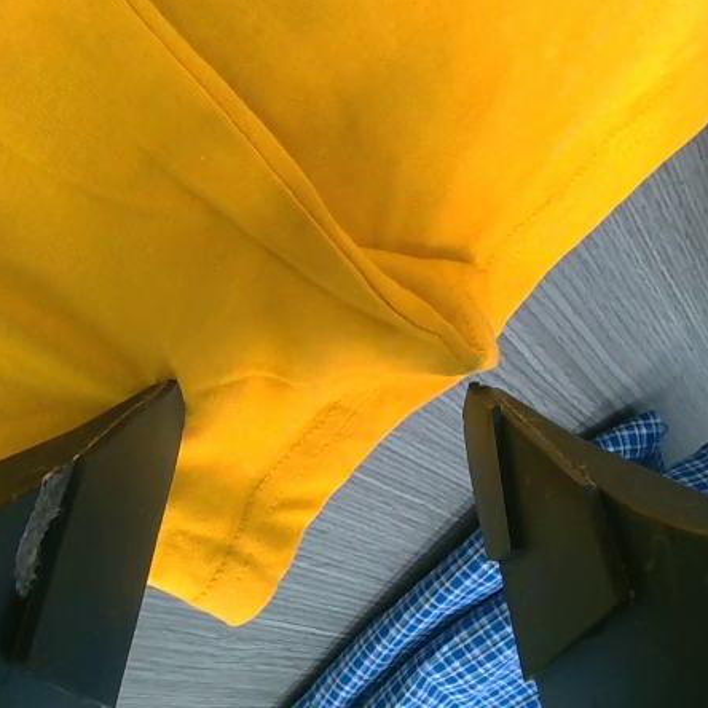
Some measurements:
(1) I need to know whether the blue checked cloth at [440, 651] is less than 7 cm from the hand's fingertips.
Solution: No
